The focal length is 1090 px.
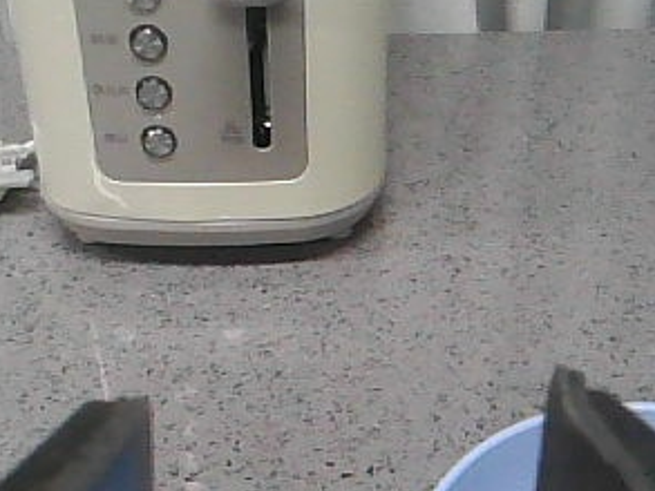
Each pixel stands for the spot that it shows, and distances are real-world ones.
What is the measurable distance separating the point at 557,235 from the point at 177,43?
0.189m

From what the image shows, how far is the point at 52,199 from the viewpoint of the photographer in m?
0.455

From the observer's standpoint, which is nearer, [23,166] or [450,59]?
[23,166]

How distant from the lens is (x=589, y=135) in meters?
0.560

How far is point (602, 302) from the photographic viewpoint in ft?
1.447

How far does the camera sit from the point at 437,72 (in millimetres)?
627

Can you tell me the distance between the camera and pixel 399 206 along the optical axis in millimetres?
504

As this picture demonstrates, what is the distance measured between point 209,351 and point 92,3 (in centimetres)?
13.6

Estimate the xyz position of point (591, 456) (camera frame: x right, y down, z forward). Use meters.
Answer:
(0.025, 0.020, 0.103)

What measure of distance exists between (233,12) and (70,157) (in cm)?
9.5

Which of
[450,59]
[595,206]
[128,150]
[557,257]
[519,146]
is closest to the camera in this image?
[128,150]

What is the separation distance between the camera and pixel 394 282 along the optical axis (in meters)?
0.454

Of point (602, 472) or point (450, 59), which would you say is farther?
point (450, 59)

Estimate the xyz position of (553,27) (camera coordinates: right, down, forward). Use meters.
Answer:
(0.143, -0.138, 0.690)

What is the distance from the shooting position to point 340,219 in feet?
1.501

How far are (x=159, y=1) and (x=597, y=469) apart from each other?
1.056 ft

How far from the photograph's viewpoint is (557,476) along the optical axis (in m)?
0.112

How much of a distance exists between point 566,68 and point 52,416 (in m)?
0.371

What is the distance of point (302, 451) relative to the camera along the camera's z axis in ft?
1.225

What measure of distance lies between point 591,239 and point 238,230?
155 mm

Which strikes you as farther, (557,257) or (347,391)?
(557,257)

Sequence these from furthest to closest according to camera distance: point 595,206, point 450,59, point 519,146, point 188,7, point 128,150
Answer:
point 450,59 > point 519,146 > point 595,206 > point 128,150 > point 188,7

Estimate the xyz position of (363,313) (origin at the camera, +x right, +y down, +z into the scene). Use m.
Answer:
(0.014, 0.027, 0.436)
